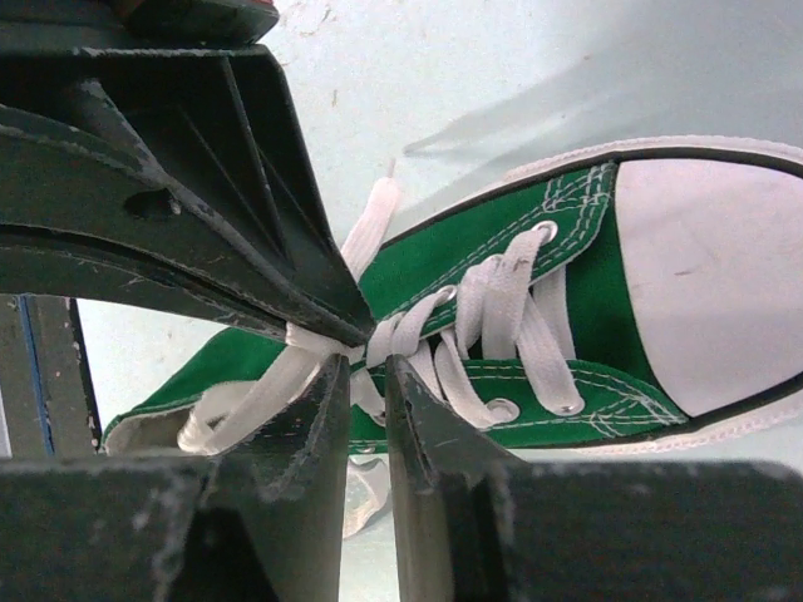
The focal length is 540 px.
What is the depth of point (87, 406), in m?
0.369
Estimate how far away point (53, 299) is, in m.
0.386
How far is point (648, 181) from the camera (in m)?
0.142
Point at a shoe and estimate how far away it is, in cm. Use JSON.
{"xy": [638, 301], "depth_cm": 13.7}
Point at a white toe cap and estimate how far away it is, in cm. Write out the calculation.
Location: (744, 250)
Opposite edges: (726, 163), (773, 385)
Size in the image = sqrt((773 - 726)^2 + (385 - 163)^2) = 227 px
Physical size ≈ 5.5 cm
Distance from the camera = focal length * physical size / size in the image = 540 * 5.5 / 227 = 13.1 cm
